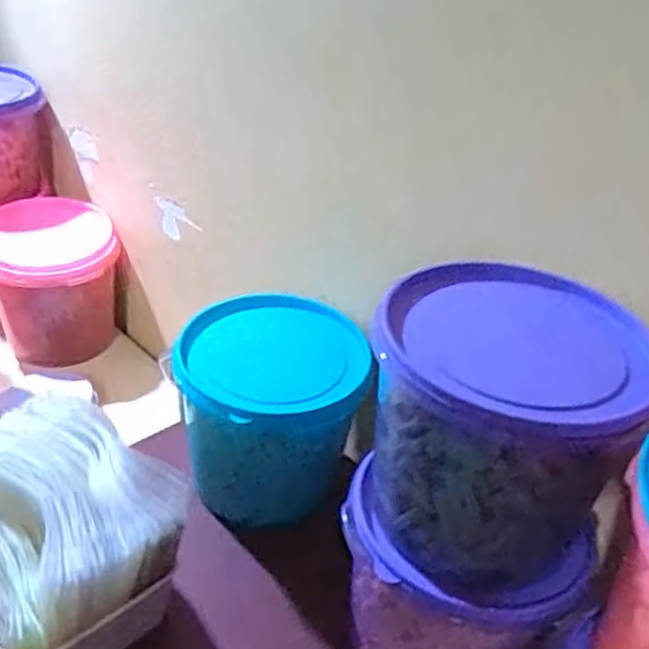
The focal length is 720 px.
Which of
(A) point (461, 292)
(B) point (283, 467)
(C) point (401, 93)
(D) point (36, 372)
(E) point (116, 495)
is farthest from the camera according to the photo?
(D) point (36, 372)

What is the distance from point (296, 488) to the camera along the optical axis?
78.5 centimetres

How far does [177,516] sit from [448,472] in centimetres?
25.5

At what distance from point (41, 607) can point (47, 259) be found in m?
0.737

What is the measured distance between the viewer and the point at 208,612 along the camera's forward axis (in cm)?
77.0

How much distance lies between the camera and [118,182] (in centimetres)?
123.2

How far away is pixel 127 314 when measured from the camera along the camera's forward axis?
1.202 metres

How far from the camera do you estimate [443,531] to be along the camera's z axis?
535 millimetres

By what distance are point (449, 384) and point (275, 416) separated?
0.268 m

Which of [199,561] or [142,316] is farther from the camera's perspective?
[142,316]

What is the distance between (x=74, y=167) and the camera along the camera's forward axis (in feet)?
3.929

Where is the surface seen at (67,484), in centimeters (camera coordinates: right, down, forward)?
(-23.7, 14.8, 66.5)

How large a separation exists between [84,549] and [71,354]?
0.718 meters

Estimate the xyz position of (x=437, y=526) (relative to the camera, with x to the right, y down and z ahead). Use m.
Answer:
(0.084, 0.150, 0.537)

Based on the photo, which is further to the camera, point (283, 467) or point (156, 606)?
point (283, 467)

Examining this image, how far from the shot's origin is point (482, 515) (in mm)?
516

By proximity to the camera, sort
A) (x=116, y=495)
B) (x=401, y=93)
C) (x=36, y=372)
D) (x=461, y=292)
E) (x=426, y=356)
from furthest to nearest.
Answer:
(x=36, y=372) > (x=401, y=93) > (x=116, y=495) > (x=461, y=292) > (x=426, y=356)

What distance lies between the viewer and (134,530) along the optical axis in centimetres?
61.8

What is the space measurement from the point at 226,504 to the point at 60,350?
59.9 centimetres

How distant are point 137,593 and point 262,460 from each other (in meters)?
0.181

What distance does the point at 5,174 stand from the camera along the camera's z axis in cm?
117.9

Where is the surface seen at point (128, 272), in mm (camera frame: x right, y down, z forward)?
(-304, -81, 1115)
